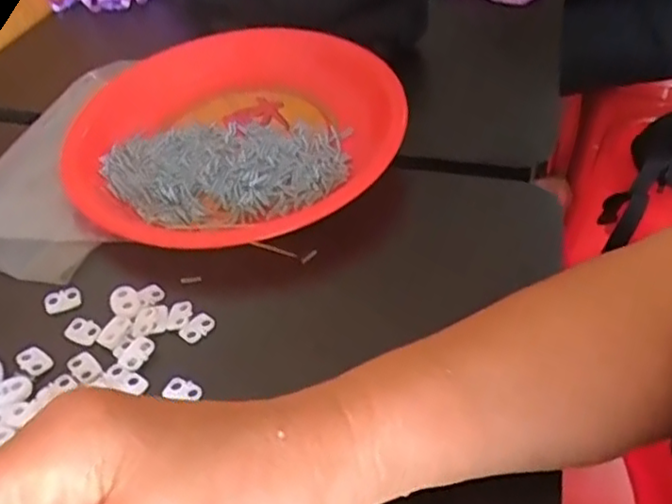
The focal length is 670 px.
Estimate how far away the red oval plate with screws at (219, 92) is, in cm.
47.3
